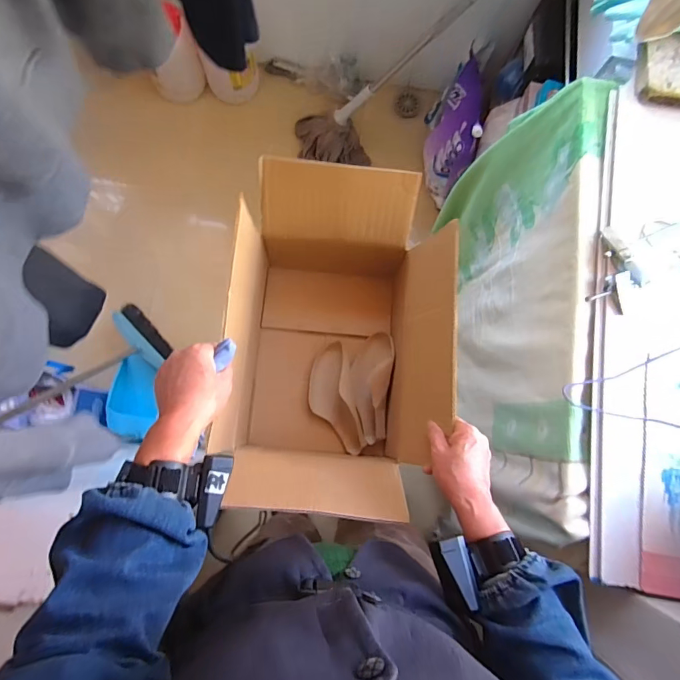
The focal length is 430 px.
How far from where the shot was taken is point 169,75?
5.128 ft

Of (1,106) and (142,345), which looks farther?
(142,345)

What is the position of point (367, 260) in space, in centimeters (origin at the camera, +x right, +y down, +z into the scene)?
(5.0, -14.4, 78.3)

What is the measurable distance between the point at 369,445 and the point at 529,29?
1224 millimetres

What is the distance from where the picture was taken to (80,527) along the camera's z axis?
365 mm

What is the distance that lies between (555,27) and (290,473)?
1.264m

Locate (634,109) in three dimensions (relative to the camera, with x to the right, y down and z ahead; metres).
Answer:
(0.470, -0.368, 0.692)

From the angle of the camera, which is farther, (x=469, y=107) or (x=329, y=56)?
(x=329, y=56)

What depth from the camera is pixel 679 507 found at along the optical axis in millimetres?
594

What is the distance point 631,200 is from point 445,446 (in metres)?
0.504

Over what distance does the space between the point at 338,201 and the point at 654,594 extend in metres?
0.698

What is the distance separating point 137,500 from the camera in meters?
0.366

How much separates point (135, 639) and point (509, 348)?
2.419 feet

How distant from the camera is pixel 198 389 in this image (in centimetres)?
46.5

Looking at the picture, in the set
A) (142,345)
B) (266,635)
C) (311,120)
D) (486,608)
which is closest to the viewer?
(266,635)

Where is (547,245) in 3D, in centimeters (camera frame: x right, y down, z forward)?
(35.9, -16.3, 74.9)

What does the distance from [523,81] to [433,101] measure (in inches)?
16.00

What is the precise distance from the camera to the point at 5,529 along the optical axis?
0.670 metres

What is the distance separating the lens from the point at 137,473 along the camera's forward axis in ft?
1.314

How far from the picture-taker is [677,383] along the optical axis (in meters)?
0.633

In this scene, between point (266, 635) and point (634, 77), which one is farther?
point (634, 77)

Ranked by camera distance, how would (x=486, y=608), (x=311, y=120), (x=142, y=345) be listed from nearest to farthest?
(x=486, y=608) → (x=142, y=345) → (x=311, y=120)

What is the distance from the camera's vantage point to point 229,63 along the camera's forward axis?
0.703 m
